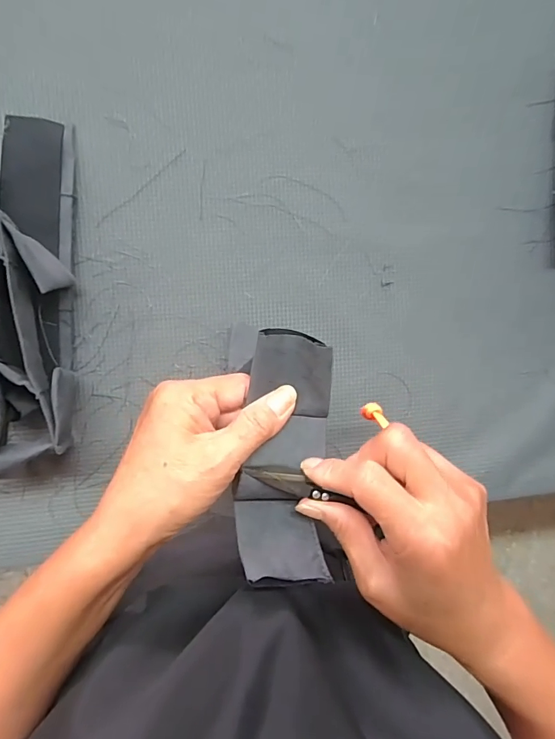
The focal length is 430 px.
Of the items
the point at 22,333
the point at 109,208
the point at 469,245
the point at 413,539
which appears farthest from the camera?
the point at 469,245

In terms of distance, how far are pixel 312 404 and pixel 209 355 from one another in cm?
12.2

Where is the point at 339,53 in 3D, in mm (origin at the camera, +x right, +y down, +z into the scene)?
(46, -238, 324)

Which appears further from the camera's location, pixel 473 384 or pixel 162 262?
pixel 473 384

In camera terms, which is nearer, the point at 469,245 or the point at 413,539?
the point at 413,539

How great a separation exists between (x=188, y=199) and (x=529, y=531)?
4.556ft

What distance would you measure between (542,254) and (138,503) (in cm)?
36.5

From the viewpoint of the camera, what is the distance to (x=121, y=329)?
31.6 centimetres

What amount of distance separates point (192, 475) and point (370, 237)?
236mm

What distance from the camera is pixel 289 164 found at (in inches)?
12.86

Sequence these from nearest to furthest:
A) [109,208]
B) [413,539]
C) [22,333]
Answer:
1. [413,539]
2. [22,333]
3. [109,208]

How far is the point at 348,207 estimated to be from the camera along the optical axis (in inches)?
13.08

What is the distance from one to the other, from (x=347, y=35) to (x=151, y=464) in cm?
34.1

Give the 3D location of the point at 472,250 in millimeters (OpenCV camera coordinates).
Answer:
(159, -97, 350)

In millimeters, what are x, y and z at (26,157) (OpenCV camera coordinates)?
(-170, -144, 292)

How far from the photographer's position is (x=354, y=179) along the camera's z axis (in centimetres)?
33.2

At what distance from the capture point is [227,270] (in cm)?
32.4

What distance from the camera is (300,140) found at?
0.327 meters

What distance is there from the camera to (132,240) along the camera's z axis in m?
0.315

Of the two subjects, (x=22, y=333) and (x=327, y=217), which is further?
(x=327, y=217)

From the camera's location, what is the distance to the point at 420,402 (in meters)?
0.353

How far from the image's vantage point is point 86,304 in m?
0.312

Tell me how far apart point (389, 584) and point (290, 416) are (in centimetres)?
9.2
